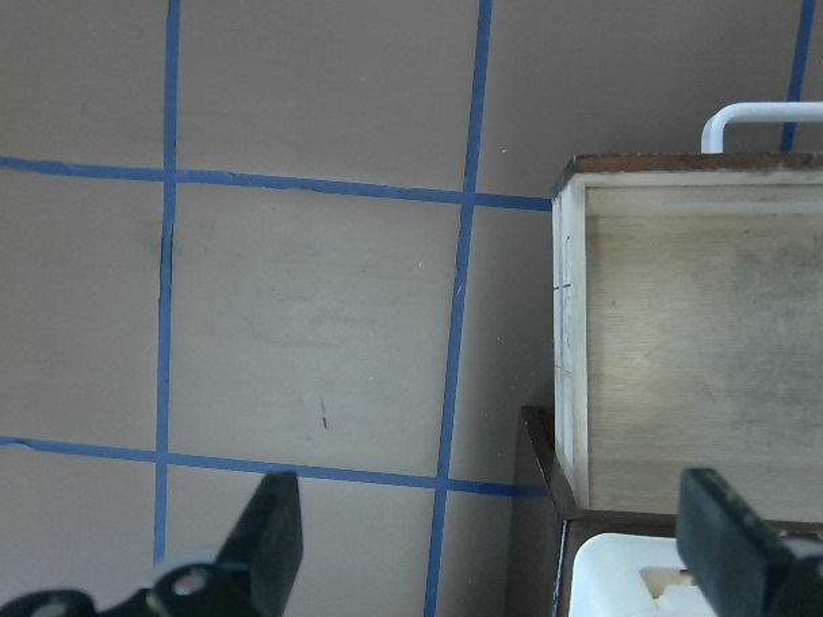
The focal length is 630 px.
Q1. Which direction, left or right, aligns the end effector with the white bar handle at pixel column 750, row 111?
A) left
B) right
A1. B

Q2. What is the depth gap between the gripper fingertips and the white bar handle at pixel column 750, row 111, along the approach direction only?
A) 45.9 centimeters
B) 22.3 centimeters
A2. B

Q3. In this wrist-cam shot, should you move up or down to point straight at the white bar handle at pixel column 750, row 111?
A) up
B) down
A3. A

